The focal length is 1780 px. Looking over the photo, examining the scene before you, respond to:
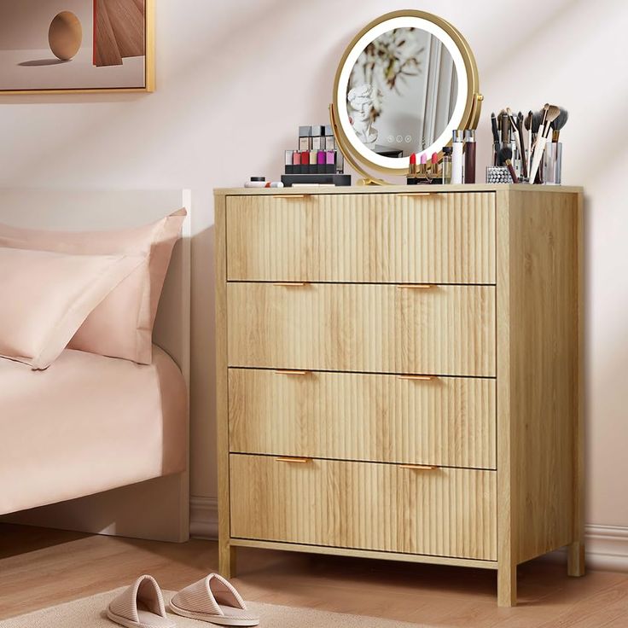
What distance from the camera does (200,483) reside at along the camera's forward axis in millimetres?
5189

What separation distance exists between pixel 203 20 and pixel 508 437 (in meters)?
1.78

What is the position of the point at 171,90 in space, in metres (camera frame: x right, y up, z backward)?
(-0.41, 0.65, -5.19)

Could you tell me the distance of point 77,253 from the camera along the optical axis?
4.91 metres

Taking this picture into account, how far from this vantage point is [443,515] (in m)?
4.07

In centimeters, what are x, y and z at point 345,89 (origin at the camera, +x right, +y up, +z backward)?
(9, 60, -474)

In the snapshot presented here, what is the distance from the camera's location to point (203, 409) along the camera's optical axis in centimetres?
515

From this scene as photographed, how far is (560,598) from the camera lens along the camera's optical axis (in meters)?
4.13

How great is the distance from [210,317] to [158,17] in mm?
888

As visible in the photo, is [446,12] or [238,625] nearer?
[238,625]

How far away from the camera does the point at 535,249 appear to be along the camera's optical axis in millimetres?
4127

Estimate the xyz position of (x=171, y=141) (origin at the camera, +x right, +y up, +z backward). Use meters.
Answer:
(-0.42, 0.50, -5.21)

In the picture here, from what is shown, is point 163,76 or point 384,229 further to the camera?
point 163,76

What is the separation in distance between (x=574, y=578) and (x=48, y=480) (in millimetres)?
1316

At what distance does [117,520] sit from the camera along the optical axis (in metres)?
5.20

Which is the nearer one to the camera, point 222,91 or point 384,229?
point 384,229

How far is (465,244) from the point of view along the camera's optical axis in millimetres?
3972

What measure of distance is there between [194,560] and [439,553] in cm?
90

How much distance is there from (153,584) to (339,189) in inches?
39.3

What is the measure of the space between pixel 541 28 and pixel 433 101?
1.08 feet

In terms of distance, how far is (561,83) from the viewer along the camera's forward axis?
4503mm
